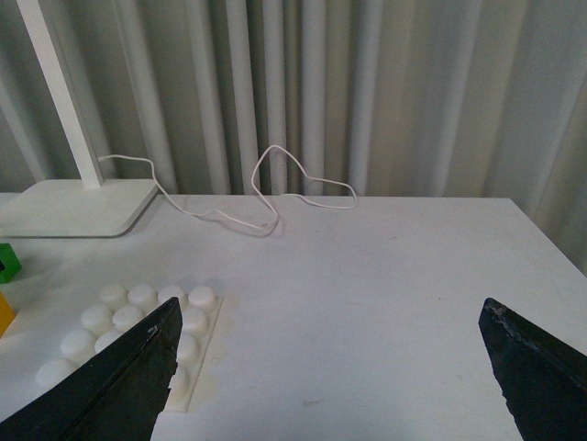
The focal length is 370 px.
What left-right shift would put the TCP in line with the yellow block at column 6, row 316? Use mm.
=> left 294 mm
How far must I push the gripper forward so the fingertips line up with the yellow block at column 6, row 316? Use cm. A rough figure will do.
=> 19 cm
